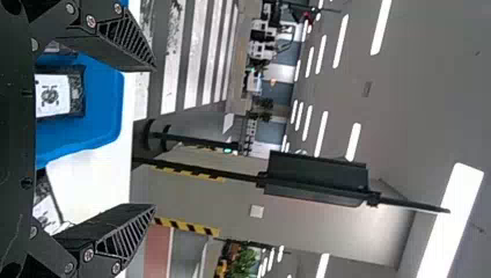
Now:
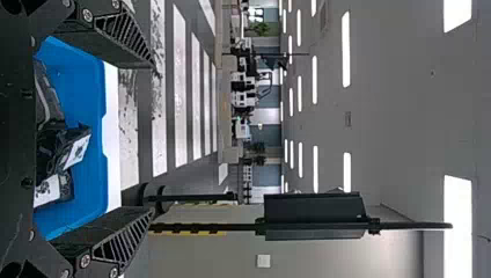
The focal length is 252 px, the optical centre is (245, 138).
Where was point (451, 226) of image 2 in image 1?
[448, 211]
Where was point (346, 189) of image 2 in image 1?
[349, 159]
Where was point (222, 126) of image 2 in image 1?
[235, 76]
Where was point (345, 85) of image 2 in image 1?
[373, 52]
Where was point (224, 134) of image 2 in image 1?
[235, 84]
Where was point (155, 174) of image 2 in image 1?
[163, 112]
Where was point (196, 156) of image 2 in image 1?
[205, 101]
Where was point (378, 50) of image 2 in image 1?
[421, 17]
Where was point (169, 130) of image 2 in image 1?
[182, 69]
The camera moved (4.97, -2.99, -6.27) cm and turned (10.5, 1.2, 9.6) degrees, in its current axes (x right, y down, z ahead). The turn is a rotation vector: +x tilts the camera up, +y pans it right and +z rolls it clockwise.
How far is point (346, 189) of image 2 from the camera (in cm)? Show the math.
Match in image 1: (349, 159)
Lens distortion: small
Corrected for the turn = (349, 159) rotated by (-10.5, -1.2, -9.6) degrees = (351, 188)
Shift in x = 351 - 346 = 5 px, too small to triangulate
Estimated depth ~ 453.0 cm
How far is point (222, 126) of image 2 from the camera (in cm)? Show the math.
Match in image 1: (235, 76)
Lens distortion: small
Corrected for the turn = (235, 76) rotated by (-10.5, -1.2, -9.6) degrees = (224, 126)
Shift in x = 224 - 222 = 2 px, too small to triangulate
Estimated depth ~ 760.9 cm
